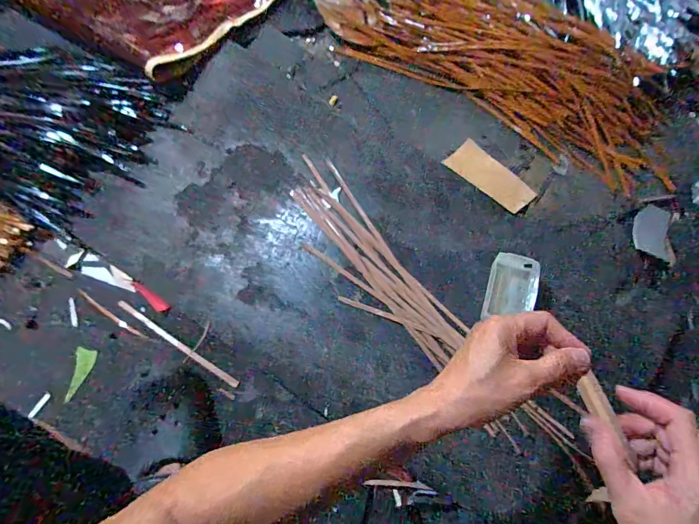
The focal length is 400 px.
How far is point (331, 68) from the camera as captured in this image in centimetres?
76.6

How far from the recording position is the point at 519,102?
2.334 feet

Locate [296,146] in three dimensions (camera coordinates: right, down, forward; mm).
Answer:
(-89, -200, 700)

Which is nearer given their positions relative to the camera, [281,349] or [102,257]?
[281,349]

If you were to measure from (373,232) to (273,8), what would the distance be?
50.6 cm

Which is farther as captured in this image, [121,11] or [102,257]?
[121,11]

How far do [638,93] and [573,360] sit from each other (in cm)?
59.6

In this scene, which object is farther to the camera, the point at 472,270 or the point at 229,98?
the point at 229,98

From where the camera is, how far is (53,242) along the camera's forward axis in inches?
27.74

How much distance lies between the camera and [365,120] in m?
0.720

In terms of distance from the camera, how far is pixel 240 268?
0.644 metres

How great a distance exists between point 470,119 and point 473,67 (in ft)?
0.337

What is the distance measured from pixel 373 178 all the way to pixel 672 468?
53.7 cm

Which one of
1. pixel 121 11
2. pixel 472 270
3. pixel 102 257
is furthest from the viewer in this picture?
pixel 121 11

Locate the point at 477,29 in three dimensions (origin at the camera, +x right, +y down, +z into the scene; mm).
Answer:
(244, -442, 731)

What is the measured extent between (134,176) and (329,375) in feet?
1.539

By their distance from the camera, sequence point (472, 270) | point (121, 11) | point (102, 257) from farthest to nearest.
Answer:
point (121, 11)
point (102, 257)
point (472, 270)

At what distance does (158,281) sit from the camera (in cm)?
66.0

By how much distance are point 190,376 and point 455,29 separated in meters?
0.762

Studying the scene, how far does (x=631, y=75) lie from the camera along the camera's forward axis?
65.1cm

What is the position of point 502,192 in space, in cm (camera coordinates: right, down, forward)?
(25.7, -11.6, 63.8)

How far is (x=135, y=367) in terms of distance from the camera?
2.020ft

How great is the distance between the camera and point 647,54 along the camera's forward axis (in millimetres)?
658
